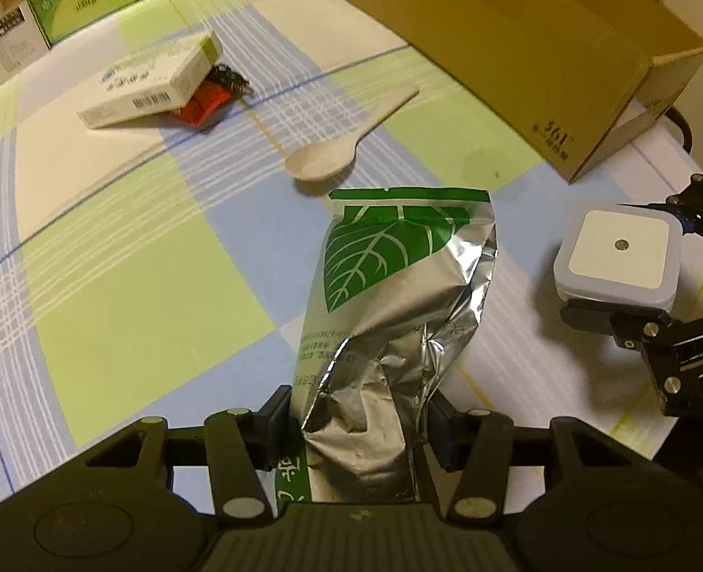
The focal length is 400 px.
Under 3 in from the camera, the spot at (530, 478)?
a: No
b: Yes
a: No
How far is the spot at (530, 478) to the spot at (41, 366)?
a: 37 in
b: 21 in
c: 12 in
c: 12 in
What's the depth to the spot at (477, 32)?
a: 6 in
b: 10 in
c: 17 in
b: 10 in
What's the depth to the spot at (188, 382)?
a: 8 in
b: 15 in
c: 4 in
a: 8 in
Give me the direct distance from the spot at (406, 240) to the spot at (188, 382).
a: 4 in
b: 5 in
b: 5 in
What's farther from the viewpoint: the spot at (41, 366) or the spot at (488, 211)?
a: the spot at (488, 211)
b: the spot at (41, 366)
b: the spot at (41, 366)
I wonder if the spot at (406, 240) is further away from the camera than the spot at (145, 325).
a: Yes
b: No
b: No
